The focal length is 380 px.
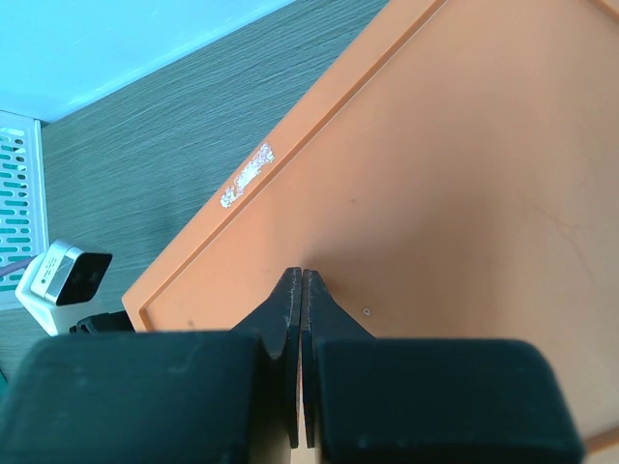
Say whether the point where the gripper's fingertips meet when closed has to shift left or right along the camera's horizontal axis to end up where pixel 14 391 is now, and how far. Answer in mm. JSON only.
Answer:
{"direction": "left", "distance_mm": 22}

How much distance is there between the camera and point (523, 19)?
132 millimetres

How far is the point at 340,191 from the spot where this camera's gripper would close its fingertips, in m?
0.040

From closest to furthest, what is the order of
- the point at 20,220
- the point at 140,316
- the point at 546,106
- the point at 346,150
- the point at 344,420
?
the point at 344,420 < the point at 546,106 < the point at 346,150 < the point at 140,316 < the point at 20,220

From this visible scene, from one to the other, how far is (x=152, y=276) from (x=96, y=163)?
12.89 inches

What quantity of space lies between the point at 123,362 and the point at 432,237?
129 millimetres

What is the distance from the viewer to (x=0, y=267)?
0.455 meters

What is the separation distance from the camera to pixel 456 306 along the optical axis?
14.2 cm

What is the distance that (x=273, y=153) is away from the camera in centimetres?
17.4

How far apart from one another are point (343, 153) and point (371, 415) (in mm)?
139

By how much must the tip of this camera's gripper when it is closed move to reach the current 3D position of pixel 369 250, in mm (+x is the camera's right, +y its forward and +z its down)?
(27, 6, -10)

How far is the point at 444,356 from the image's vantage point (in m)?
0.034

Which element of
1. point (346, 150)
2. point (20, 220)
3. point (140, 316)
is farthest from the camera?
point (20, 220)

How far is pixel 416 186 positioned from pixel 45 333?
0.532 m

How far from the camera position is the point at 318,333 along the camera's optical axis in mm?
83

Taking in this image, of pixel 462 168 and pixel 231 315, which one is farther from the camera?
pixel 231 315

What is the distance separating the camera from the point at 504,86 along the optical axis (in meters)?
0.134

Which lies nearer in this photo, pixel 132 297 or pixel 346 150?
pixel 346 150

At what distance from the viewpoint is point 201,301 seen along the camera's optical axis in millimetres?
190

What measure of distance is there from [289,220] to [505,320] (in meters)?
0.095

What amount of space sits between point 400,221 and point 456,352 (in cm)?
11.9

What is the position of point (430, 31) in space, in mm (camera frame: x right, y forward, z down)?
(47, 146, -78)

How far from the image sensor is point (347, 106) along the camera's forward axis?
0.527ft

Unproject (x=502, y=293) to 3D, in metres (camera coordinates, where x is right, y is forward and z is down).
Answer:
(0.069, 0.136, 0.022)

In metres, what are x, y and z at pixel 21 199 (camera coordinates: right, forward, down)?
(-0.371, 0.480, -0.041)

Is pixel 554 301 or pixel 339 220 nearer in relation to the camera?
pixel 554 301

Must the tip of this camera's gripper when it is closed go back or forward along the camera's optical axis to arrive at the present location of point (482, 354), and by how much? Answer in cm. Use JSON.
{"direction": "back", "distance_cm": 11.5}
